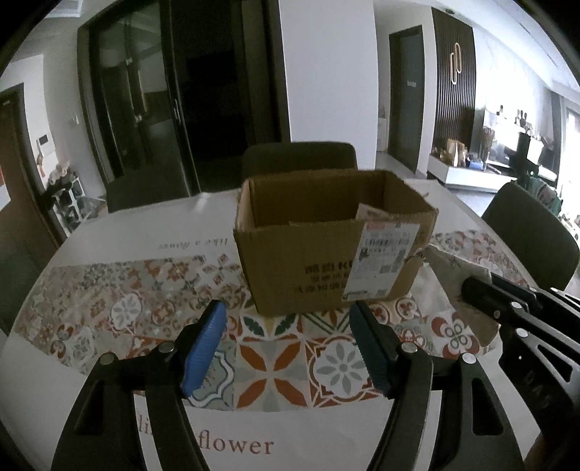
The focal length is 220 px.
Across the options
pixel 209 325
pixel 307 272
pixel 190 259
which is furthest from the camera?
pixel 190 259

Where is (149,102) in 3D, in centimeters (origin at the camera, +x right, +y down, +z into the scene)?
(-99.1, -103.7, 112.7)

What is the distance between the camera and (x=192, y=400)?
21.3 cm

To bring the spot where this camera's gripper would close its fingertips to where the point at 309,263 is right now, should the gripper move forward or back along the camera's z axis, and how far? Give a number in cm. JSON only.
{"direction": "forward", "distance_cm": 11.3}

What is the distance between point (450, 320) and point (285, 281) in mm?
265

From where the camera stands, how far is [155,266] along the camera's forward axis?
1.360ft

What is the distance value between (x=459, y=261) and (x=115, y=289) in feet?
1.802

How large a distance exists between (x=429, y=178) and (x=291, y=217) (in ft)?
8.687

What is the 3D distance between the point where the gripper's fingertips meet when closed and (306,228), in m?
0.099

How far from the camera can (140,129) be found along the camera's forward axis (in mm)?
1245

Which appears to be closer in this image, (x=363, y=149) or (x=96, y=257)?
(x=96, y=257)

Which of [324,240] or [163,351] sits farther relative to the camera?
[324,240]

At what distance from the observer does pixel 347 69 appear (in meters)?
1.016

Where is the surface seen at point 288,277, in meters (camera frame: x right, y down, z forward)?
(0.001, 0.036, 0.256)

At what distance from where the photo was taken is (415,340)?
0.830 ft

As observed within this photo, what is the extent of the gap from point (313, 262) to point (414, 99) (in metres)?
3.260

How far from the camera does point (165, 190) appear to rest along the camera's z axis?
0.672m

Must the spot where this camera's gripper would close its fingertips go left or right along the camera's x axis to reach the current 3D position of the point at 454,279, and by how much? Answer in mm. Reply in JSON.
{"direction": "right", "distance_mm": 118}

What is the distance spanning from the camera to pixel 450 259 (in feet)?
0.430

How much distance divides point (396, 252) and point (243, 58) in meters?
1.572

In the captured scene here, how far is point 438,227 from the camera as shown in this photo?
0.443 m

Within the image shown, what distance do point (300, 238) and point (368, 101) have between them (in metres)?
1.410

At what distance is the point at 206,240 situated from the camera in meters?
0.468

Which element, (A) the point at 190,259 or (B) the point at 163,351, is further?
(A) the point at 190,259

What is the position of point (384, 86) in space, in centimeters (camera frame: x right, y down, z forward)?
(153.2, -252.7, 258.8)

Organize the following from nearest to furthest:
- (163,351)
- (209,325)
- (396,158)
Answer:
1. (163,351)
2. (209,325)
3. (396,158)

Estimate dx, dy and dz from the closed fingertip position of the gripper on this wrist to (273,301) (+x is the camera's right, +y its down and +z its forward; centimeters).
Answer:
(-1.8, 3.8, 15.4)
